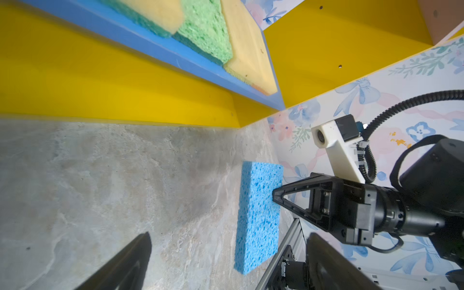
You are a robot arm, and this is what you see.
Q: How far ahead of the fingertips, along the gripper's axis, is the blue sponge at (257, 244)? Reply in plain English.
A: 6.7 centimeters more.
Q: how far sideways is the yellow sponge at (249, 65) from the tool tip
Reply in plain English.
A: That's 2.8 centimeters right.
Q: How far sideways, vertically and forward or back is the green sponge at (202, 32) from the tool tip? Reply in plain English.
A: 1.9 centimeters left, 10.7 centimeters up and 9.3 centimeters forward from the fingertips.
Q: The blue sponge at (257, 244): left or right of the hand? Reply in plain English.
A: For the blue sponge at (257, 244), it's right.
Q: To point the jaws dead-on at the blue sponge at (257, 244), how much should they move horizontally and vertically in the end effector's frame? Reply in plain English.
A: The sideways and vertical offset from the gripper's axis to the blue sponge at (257, 244) is 3.7 centimeters right and 9.8 centimeters down.
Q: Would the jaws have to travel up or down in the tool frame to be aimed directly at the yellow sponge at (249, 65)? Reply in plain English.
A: For pointing at the yellow sponge at (249, 65), the required vertical shift in gripper coordinates is up.
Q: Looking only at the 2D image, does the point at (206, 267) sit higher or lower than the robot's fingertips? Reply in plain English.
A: The point at (206, 267) is lower in the 2D image.
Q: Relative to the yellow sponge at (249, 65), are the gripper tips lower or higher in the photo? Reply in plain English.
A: In the photo, the gripper tips appear lower than the yellow sponge at (249, 65).
